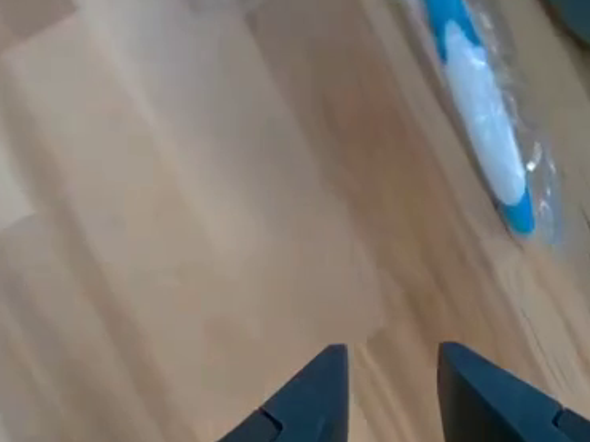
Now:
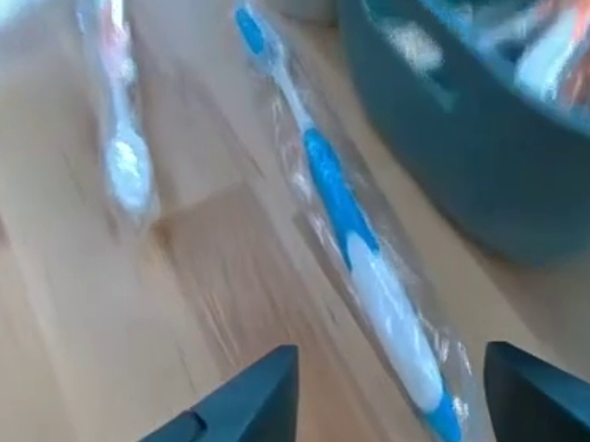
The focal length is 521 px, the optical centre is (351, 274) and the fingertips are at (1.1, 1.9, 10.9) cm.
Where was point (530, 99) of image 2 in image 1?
out of view
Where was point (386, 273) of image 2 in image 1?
[484, 72]
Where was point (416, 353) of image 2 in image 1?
[504, 151]
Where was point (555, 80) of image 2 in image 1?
out of view
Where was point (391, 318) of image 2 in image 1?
[484, 116]
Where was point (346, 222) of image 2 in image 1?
[445, 8]
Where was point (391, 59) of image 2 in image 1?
out of view
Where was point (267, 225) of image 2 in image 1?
[356, 1]
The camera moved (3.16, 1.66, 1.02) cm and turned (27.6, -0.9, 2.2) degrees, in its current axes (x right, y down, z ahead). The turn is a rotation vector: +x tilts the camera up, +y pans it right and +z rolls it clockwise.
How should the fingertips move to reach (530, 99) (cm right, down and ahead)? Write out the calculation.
Match in image 1: out of view, so can't triangulate
Depth by eye ≈ 10.4 cm
Right of the camera = (x - centre x) × depth / focal length = (530 - 351) × 10.4 / 521 = 3.6 cm
Down from the camera = (y - centre y) × depth / focal length = (99 - 274) × 10.4 / 521 = -3.5 cm
From the fingertips = (right, down, depth) - fingertips = (3.6, -3.5, 10.4) - (1.1, 1.9, 10.9) = (2.5, -5.4, -0.5) cm
Between the fingers? no
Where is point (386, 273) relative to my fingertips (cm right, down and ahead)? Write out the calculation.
Match in image 1: (484, 72)
Lens distortion: small
Without the rotation = (484, 72) rotated by (-27.6, 0.9, -2.2) degrees = (481, 327)
Parallax in x = 481 - 386 = 95 px
Pixels from centre = 481 - 351 = 130 px
Depth = (focal length × move right - pixels from centre × move ahead) / parallax = (521 × 3.16 - 130 × 1.02) / 95 = (1646.36 - 132.6) / 95 = 1513.76 / 95 = 15.9 cm
Right of the camera = (x - centre x) × depth / focal length = (386 - 351) × 15.9 / 521 = 1.1 cm
Down from the camera = (y - centre y) × depth / focal length = (273 - 274) × 15.9 / 521 = 0.0 cm
From the fingertips = (right, down, depth) - fingertips = (1.1, 0.0, 15.9) - (1.1, 1.9, 10.9) = (0.0, -1.9, 5.0) cm
Between the fingers? no
